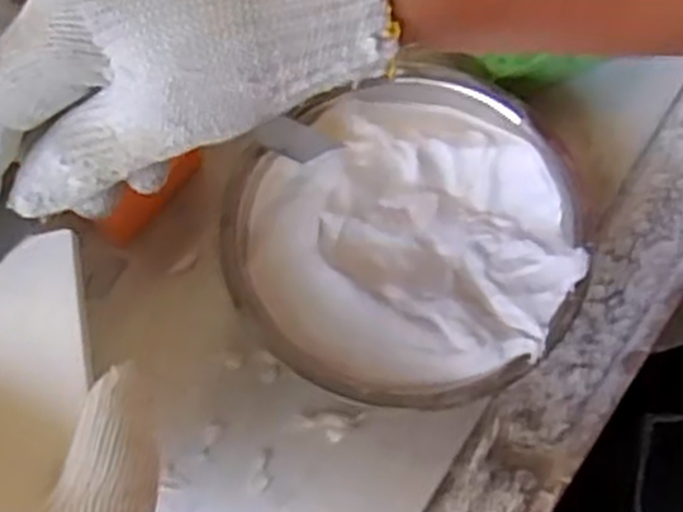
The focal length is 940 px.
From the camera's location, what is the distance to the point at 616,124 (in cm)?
45.4

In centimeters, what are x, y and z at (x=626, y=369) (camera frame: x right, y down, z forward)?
(12.8, 5.1, 42.5)

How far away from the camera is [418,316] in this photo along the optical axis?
0.378 m

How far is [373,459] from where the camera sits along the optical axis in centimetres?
39.4

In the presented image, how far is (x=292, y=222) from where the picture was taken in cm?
39.1

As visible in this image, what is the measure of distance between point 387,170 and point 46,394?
0.180m

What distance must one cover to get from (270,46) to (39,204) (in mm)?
95

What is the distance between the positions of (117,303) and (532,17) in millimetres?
222

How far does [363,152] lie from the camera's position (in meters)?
0.409

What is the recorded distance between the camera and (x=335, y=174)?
0.402m

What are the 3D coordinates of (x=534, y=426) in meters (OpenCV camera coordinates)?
(0.083, 0.074, 0.409)

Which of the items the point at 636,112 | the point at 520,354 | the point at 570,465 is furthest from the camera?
the point at 636,112

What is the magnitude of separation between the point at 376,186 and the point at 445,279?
0.050 m

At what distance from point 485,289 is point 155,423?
153 millimetres

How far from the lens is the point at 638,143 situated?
45.6 cm

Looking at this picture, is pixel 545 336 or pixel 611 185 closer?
pixel 545 336

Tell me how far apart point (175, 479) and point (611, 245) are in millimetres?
223

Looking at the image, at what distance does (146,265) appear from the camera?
42.5 cm

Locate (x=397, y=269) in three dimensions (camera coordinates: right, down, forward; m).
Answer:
(0.023, 0.005, 0.388)

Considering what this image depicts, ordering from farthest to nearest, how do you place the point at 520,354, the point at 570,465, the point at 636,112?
1. the point at 636,112
2. the point at 570,465
3. the point at 520,354

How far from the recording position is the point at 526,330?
1.229 feet
